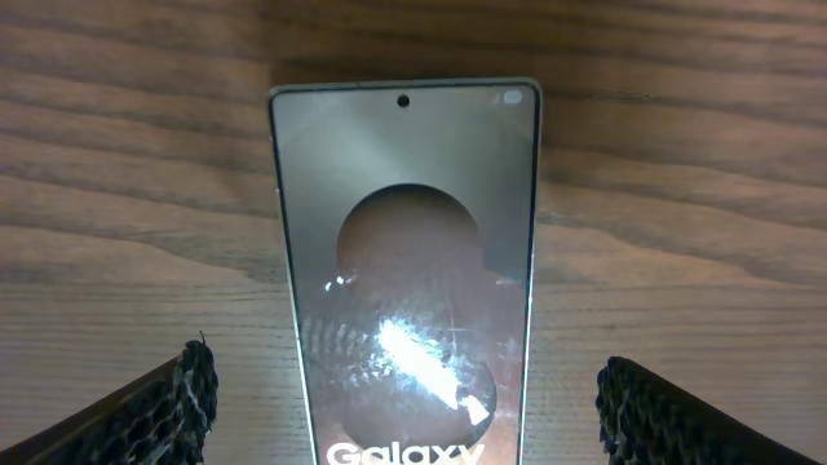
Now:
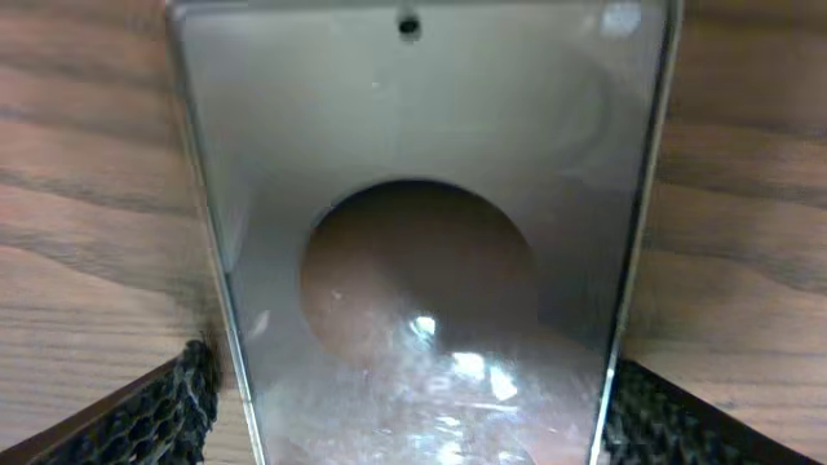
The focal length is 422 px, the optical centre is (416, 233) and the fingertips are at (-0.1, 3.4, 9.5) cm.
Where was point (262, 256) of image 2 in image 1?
[314, 236]
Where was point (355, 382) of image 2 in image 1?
[370, 320]
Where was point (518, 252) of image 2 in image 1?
[466, 227]
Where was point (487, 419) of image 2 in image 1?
[457, 338]
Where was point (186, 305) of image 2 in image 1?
[252, 277]
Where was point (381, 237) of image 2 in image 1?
[385, 221]
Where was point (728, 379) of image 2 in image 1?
[607, 308]
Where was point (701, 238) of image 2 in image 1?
[576, 216]
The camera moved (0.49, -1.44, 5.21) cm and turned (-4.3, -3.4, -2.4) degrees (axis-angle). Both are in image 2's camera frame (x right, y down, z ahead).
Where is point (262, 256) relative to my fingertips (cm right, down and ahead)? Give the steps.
Match in image 1: (314, 236)
Lens distortion: small
Without the rotation = (314, 236) rotated by (4.3, 3.4, 2.4) degrees = (341, 201)
Parallax in x = 341 − 262 = 79 px
Pixels from centre = 341 − 416 = -75 px
Depth = (focal length × move right − pixels from centre × move ahead) / parallax = (422 × 0.49 − (-75) × 5.21) / 79 = (206.78 − (-390.75)) / 79 = 597.53 / 79 = 7.6 cm
Right of the camera = (x − centre x) × depth / focal length = (262 − 416) × 7.6 / 422 = -2.8 cm
Down from the camera = (y − centre y) × depth / focal length = (256 − 233) × 7.6 / 422 = 0.4 cm
Offset = (right, down, depth) − fingertips = (-2.8, 0.4, 7.6) − (-0.1, 3.4, 9.5) = (-2.7, -3.0, -1.9) cm
Between the fingers? no
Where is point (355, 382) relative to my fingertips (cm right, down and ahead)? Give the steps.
Match in image 1: (370, 320)
Lens distortion: small
Without the rotation = (370, 320) rotated by (4.3, 3.4, 2.4) degrees = (393, 286)
Parallax in y = 286 − 382 = -96 px
Pixels from centre = 286 − 233 = 53 px
Depth = (focal length × move down − pixels from centre × move ahead) / parallax = (422 × (-1.44) − 53 × 5.21) / (-96) = (-607.68 − 276.13) / (-96) = -883.81 / (-96) = 9.2 cm
Right of the camera = (x − centre x) × depth / focal length = (355 − 416) × 9.2 / 422 = -1.3 cm
Down from the camera = (y − centre y) × depth / focal length = (382 − 233) × 9.2 / 422 = 3.2 cm
Offset = (right, down, depth) − fingertips = (-1.3, 3.2, 9.2) − (-0.1, 3.4, 9.5) = (-1.2, -0.2, -0.3) cm
Between the fingers? yes
